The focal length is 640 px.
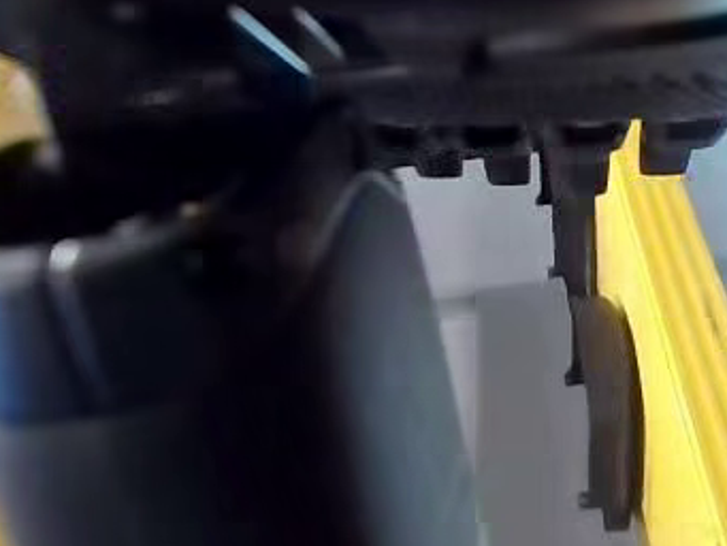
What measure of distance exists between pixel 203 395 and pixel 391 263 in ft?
0.082

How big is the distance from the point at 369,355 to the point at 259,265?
0.016 metres

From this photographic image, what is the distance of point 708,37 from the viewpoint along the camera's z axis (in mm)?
51

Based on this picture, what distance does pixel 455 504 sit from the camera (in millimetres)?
79

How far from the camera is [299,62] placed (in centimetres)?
6.3

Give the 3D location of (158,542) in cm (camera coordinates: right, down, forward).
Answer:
(-1.6, 2.1, 5.7)

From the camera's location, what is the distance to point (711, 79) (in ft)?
0.189

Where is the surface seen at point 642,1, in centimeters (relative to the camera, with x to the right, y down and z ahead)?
(2.3, -2.3, 4.9)

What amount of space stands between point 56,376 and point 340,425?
0.076 feet

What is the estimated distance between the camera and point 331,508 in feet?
0.206

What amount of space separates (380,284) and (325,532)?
0.024 meters

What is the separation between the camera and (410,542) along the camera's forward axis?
71 mm

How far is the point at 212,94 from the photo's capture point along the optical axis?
0.063 meters

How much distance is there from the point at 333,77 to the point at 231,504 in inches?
1.52

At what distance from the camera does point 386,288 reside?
7.0cm

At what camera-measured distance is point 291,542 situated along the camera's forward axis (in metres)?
0.061

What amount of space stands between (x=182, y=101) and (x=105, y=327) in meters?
0.023

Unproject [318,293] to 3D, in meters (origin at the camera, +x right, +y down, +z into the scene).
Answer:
(-0.004, 0.002, 0.060)
